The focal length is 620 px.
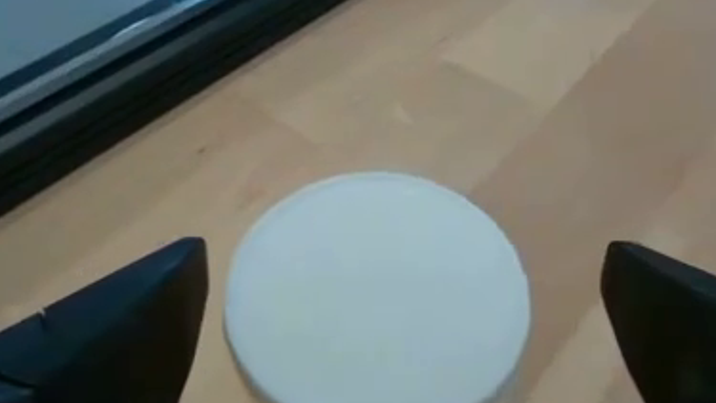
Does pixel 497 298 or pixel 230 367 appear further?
pixel 230 367

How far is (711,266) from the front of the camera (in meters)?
0.177

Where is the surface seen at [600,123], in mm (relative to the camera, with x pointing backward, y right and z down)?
(-215, 84, -27)

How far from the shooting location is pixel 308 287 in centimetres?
9.4

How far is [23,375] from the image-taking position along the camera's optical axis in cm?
6.1

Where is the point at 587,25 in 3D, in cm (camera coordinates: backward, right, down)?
(-25.4, 9.5, -7.3)

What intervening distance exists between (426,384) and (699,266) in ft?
0.418

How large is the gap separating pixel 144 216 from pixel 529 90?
0.141 m

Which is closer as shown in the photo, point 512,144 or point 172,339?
point 172,339

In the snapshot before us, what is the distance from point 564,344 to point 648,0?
0.180m

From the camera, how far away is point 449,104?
0.220 meters

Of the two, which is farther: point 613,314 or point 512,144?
point 512,144

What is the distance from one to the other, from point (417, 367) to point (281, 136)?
13.4cm

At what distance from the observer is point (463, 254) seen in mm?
98

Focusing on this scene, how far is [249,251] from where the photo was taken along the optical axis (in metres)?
0.098

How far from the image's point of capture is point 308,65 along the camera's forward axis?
232mm

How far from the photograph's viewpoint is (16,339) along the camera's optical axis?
6.9cm
